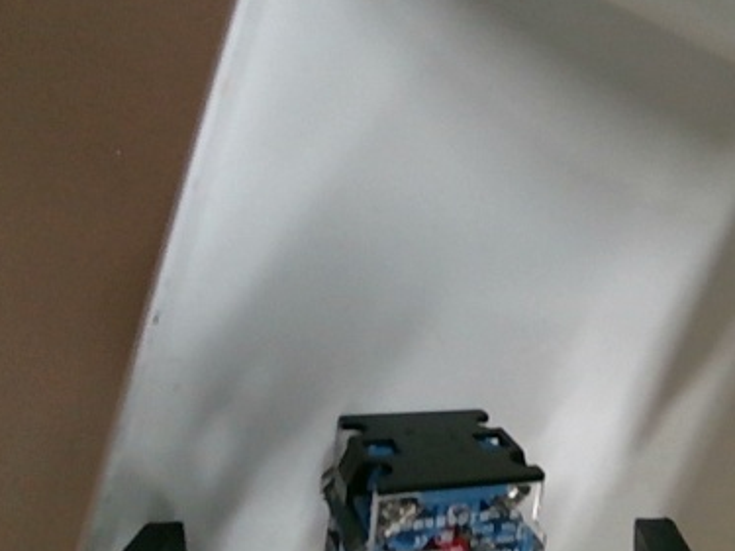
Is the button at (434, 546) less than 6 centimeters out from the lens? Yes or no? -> no
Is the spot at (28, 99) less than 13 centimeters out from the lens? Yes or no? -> no
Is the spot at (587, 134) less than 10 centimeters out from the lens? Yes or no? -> no
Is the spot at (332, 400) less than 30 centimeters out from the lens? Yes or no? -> yes
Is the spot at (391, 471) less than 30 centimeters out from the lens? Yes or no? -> yes
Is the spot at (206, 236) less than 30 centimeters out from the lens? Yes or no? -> yes
